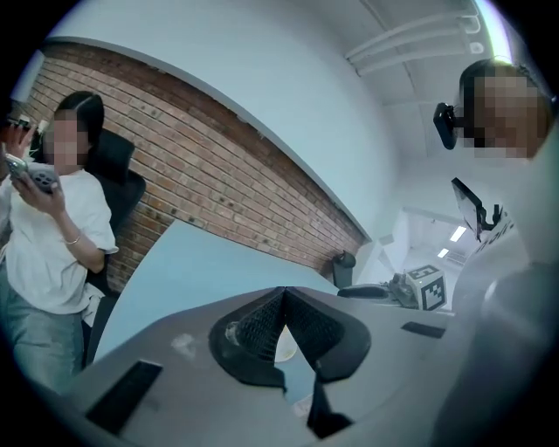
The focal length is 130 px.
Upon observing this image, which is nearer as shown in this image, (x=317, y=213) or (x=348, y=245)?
(x=317, y=213)

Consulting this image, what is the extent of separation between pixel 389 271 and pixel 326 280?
424.3 cm

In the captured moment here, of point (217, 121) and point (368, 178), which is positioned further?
point (368, 178)

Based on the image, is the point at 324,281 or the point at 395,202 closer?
the point at 324,281

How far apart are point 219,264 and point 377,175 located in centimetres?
179.5

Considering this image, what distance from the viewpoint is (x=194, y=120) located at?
53.1 centimetres

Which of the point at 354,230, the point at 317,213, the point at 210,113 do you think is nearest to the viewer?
the point at 210,113

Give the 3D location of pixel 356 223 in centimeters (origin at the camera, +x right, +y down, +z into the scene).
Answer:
(83.2, 0.3, 135.4)

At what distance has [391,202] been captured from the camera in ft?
5.405

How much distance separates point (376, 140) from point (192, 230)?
1917mm

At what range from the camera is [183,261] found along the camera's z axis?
0.356m

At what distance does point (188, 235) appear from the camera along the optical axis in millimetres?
537

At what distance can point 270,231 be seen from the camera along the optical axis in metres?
0.955

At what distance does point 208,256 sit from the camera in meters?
0.481

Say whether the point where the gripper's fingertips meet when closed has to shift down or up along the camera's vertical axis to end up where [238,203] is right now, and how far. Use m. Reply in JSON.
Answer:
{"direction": "up", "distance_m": 0.171}

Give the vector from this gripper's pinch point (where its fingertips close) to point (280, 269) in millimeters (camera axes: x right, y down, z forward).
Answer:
(-14, 242, 700)

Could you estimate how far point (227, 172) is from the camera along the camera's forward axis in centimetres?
70.7

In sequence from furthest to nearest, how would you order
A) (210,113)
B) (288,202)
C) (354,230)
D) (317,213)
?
1. (354,230)
2. (317,213)
3. (288,202)
4. (210,113)

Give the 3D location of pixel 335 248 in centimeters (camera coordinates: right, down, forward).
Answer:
(62.5, 29.7, 145.3)

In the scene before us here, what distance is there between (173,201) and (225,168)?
34.6 centimetres

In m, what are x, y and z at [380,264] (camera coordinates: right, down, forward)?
(2.379, 1.000, 2.687)

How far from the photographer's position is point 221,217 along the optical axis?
2.475 ft

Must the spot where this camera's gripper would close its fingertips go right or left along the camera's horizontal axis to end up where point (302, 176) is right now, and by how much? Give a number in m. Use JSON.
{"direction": "right", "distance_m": 0.152}

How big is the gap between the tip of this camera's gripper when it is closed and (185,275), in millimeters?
351

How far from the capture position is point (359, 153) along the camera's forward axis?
106.5cm

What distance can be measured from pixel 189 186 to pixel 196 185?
34mm

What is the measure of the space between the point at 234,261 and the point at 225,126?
74.1 centimetres
